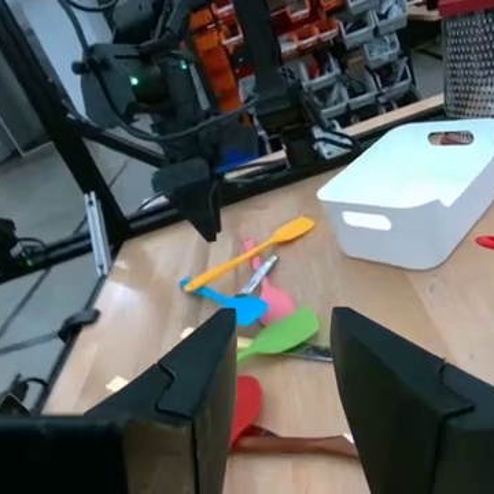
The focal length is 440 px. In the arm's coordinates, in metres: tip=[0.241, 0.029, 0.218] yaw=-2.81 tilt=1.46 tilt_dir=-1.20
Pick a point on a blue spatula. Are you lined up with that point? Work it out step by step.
Blue spatula: at (251, 308)
Going straight down, the gripper lands: below the image
Gap right in the image: about -0.072 m
Gap up in the image: about 0.288 m
Image right, in the arm's axes = (cos(yaw), sin(yaw)) = (cos(-2.81), sin(-2.81)) = (-0.946, -0.326)
Image up, in the arm's axes = (-sin(yaw), cos(yaw)) = (0.326, -0.946)
Move = gap right * image right + gap up * image up = -0.072 * (-0.946, -0.326) + 0.288 * (0.326, -0.946) = (0.162, -0.249) m
Goal = tip + move = (0.241, 0.029) + (0.162, -0.249) = (0.403, -0.220) m
Length of the move = sqrt(0.162^2 + (-0.249)^2) = 0.297 m
Lined up (within 0.02 m)? 0.297 >= 0.02, so no
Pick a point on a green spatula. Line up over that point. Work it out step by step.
Green spatula: at (290, 331)
Going straight down, the gripper lands: below the image
Gap right in the image: about -0.041 m
Gap up in the image: about 0.259 m
Image right, in the arm's axes = (cos(yaw), sin(yaw)) = (cos(-2.81), sin(-2.81)) = (-0.946, -0.326)
Image up, in the arm's axes = (-sin(yaw), cos(yaw)) = (0.326, -0.946)
Move = gap right * image right + gap up * image up = -0.041 * (-0.946, -0.326) + 0.259 * (0.326, -0.946) = (0.123, -0.232) m
Goal = tip + move = (0.241, 0.029) + (0.123, -0.232) = (0.364, -0.203) m
Length of the move = sqrt(0.123^2 + (-0.232)^2) = 0.263 m
Lined up to begin with (within 0.02 m)? 0.263 >= 0.02, so no
